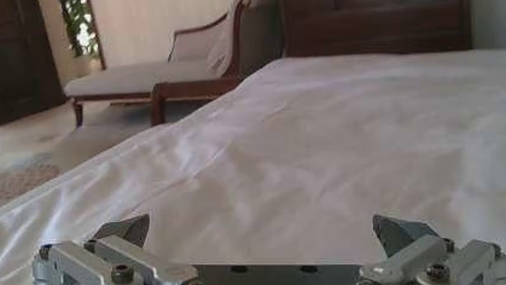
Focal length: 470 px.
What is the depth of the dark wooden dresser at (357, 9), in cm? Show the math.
Actual size ≈ 110.7 cm
Endpoints: (282, 14), (467, 2)
Size in pixels = √((467 − 282)² + (14 − 2)²) = 185 px
Distance = focal length × actual size / size in pixels = 470 × 110.7 / 185 = 281.2 cm
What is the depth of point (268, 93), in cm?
120.7
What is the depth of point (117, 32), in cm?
446.9
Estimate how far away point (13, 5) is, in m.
4.756
